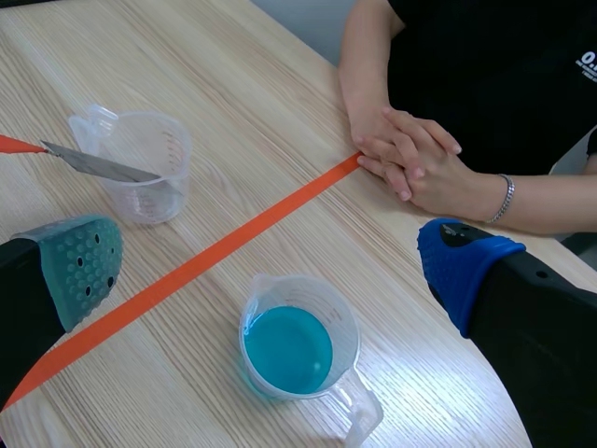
**What's farther from the viewpoint: the point at (295, 73) or the point at (429, 187)? Return JSON.**
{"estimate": "point at (295, 73)"}

**If you stretched a string from the point at (143, 352) straight to the point at (295, 73), how long would it be (centimetres)? Return JSON.**
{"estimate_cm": 46.3}

**Can you tell how far the point at (54, 35) is from the camera (centimetres)? Return JSON.**
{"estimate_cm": 51.6}

**What is the distance between the camera and the point at (286, 67) (centimetres)? Return JSON.**
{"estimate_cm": 59.2}

**please estimate depth for the point at (214, 19)
Use centimetres. Return JSON.**
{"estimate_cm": 62.3}

**Report the depth value at the point at (309, 288). Use centimetres. Return JSON.**
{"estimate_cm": 30.6}

**How far back from the lens is the point at (143, 352) (centimetres)? Return JSON.**
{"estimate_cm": 32.1}

